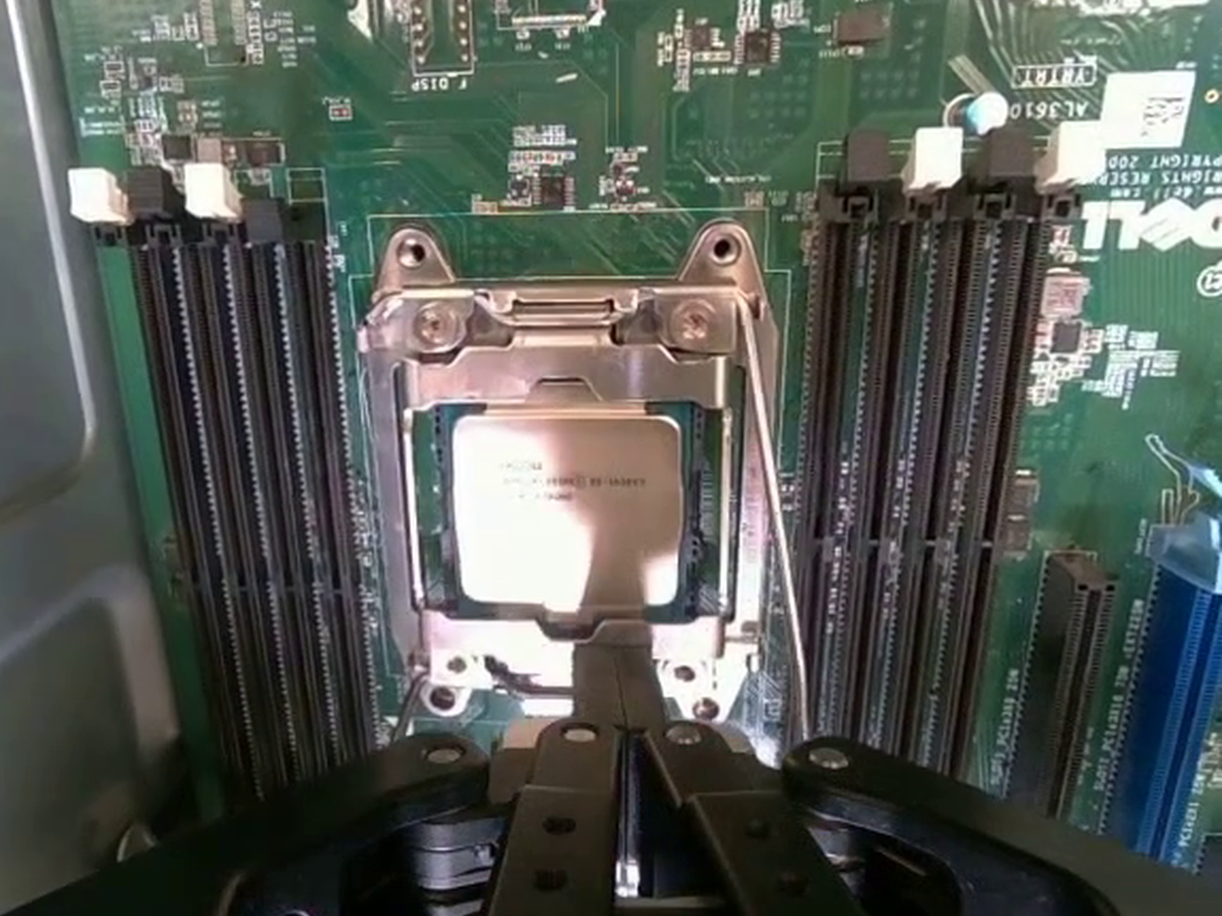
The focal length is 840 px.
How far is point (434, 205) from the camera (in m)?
0.150
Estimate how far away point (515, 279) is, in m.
0.152
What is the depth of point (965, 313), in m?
0.142
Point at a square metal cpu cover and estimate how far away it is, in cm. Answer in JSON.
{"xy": [568, 500], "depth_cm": 15.5}
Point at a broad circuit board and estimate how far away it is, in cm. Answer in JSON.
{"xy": [553, 92], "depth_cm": 14.2}
